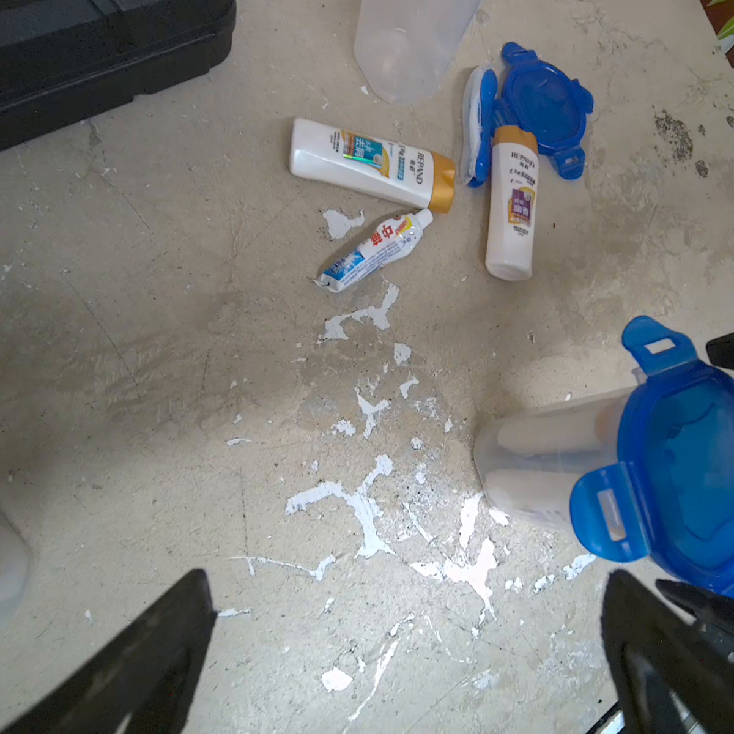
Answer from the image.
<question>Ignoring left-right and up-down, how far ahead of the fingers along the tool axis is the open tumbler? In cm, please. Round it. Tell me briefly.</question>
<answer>Approx. 29 cm.</answer>
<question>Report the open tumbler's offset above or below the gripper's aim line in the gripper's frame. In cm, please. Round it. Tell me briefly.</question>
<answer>14 cm up relative to the gripper axis.</answer>
